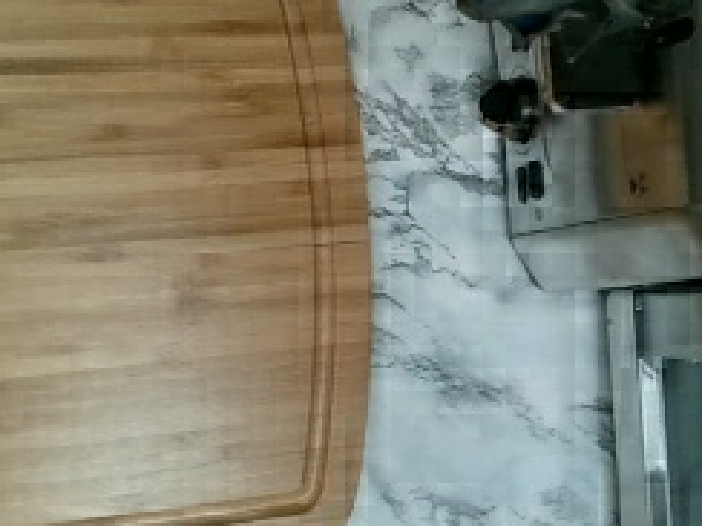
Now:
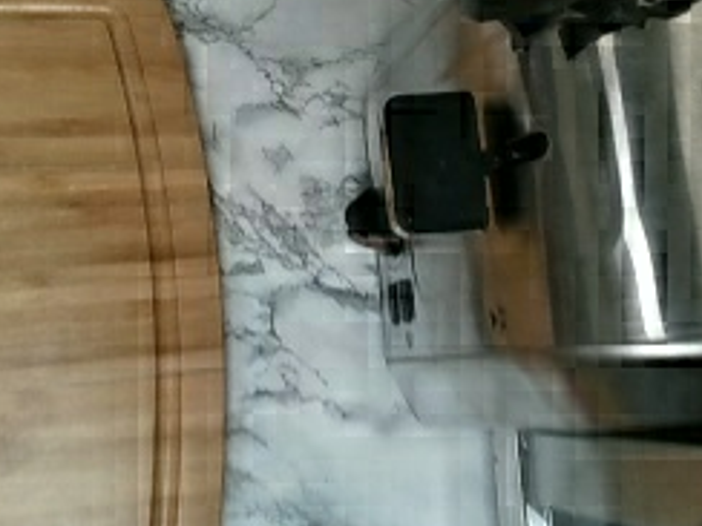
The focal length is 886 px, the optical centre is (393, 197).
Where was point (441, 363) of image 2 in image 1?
[577, 229]
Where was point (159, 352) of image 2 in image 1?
[315, 225]
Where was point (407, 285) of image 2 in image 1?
[535, 167]
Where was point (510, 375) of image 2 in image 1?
[647, 232]
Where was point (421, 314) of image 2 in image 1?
[552, 191]
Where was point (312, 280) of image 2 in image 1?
[440, 167]
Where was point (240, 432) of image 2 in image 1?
[381, 296]
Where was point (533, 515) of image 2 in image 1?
[645, 369]
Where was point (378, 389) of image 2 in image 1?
[499, 263]
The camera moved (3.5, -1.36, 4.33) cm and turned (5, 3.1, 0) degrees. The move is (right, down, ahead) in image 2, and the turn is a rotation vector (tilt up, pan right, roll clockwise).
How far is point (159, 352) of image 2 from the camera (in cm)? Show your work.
In image 1: (315, 225)
Lens distortion: small
Without the rotation = (315, 225) rotated by (-5, -3.1, 0) degrees = (266, 303)
Shift in x = 266 - 159 = 107 px
Pixels from centre = 266 - 393 = -127 px
Depth = (focal length * move right - pixels from centre * move ahead) / shift = (886 * 3.5 - (-127) * 4.33) / 107 = (3101 - (-549.91)) / 107 = 3650.91 / 107 = 34.1 cm
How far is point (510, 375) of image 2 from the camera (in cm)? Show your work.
In image 1: (647, 232)
Lens distortion: small
Without the rotation = (647, 232) rotated by (-5, -3.1, 0) degrees = (597, 309)
Shift in x = 597 - 510 = 87 px
Pixels from centre = 597 - 393 = 204 px
Depth = (focal length * move right - pixels from centre * move ahead) / shift = (886 * 3.5 - 204 * 4.33) / 87 = (3101 - 883.32) / 87 = 2217.68 / 87 = 25.5 cm
